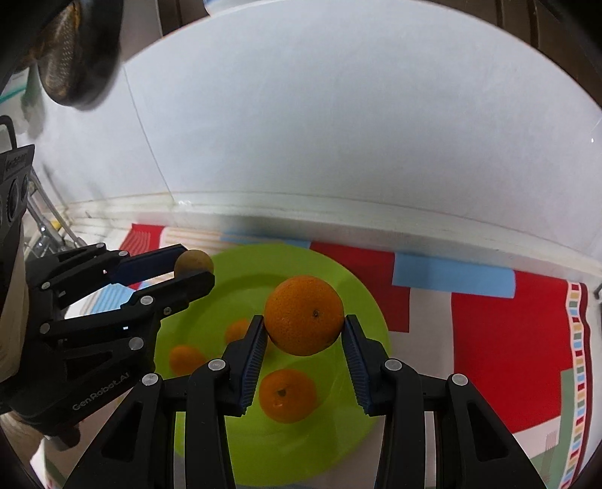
What is the distance between pixel <201, 330> and pixel <193, 260>, measured point to point, in m? Just the number.
0.089
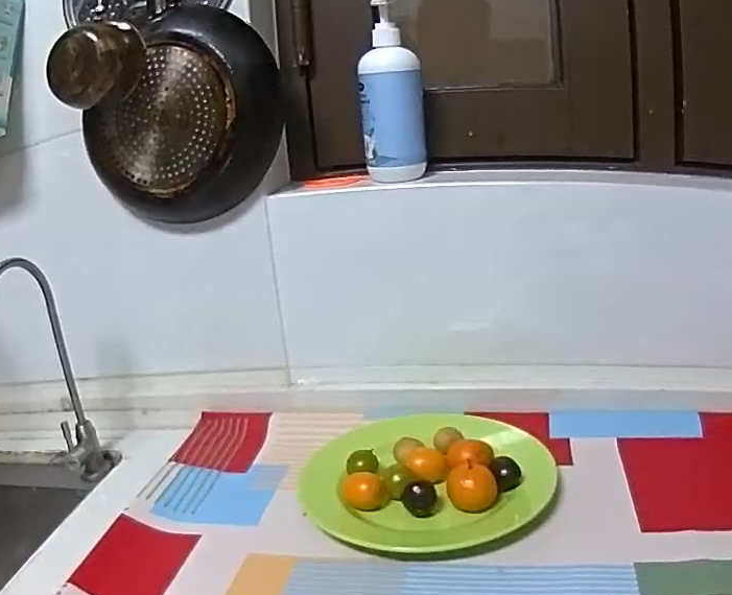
What is the distance between pixel <555, 149> and pixel <476, 461>, measured point to point, in m? Just the number.
0.334
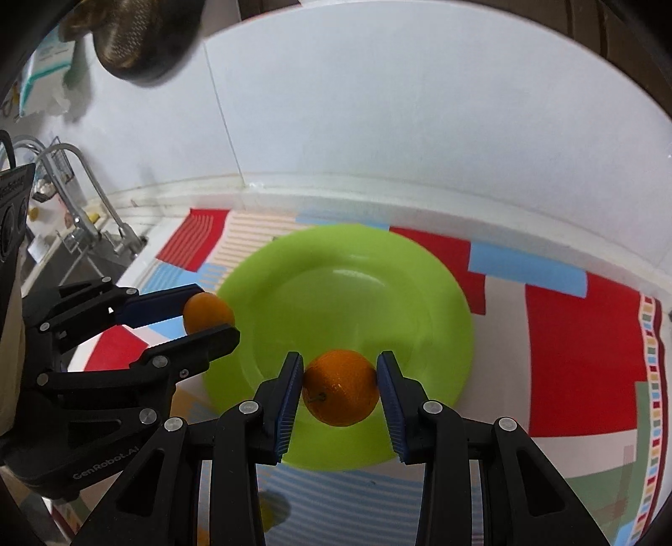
What is the distance between pixel <137, 295> and pixel <499, 401>, measured point to point, in m? Just the number.
0.258
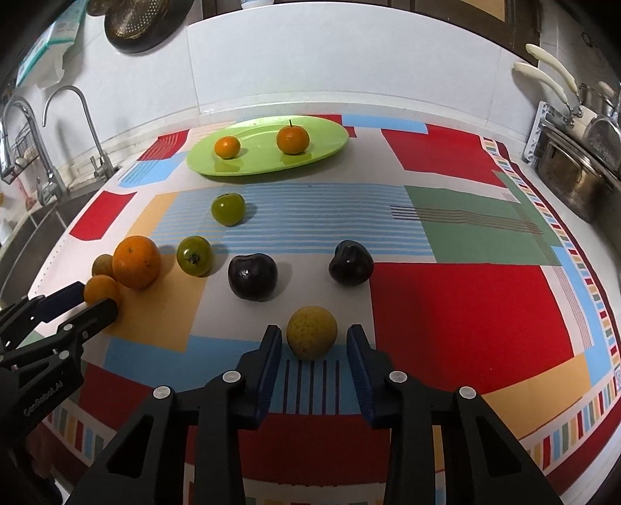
What is the distance between pixel <153, 346> and pixel <191, 259>, measured point to point, in m? Just the number.
0.064
